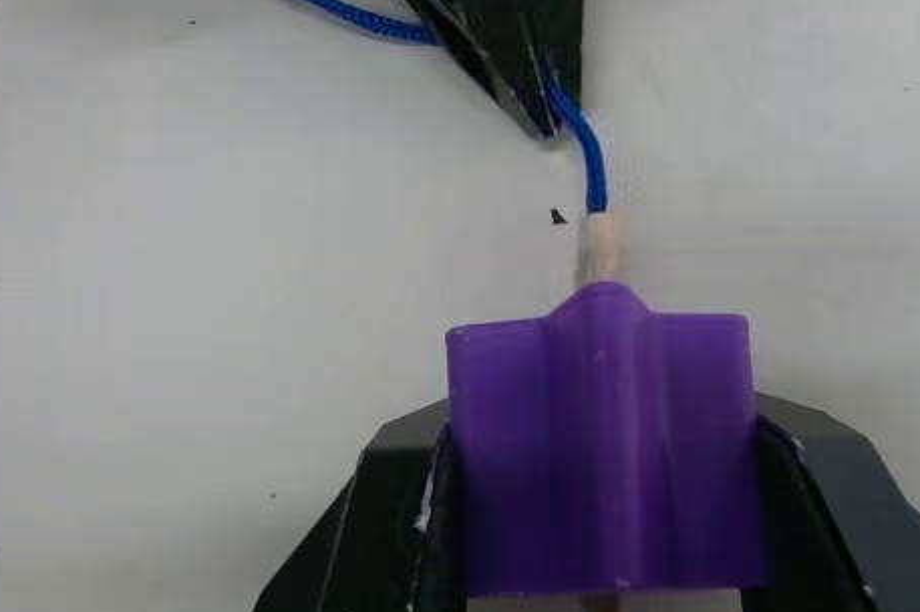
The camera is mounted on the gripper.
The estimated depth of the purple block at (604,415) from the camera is 76 mm.
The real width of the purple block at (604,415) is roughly 30 mm.
